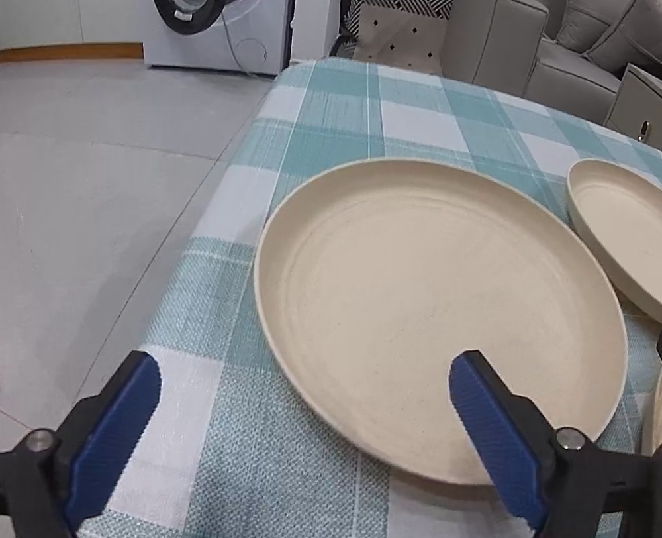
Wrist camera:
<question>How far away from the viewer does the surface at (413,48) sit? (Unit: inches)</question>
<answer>~70.1 in</answer>
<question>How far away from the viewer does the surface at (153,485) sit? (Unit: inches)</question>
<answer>~5.0 in</answer>
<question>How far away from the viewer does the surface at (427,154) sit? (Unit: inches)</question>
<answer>~12.4 in</answer>
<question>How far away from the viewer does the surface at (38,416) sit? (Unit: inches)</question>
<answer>~20.7 in</answer>
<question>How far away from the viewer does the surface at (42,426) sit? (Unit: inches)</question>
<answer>~20.4 in</answer>
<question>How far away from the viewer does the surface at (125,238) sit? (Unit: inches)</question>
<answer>~32.7 in</answer>
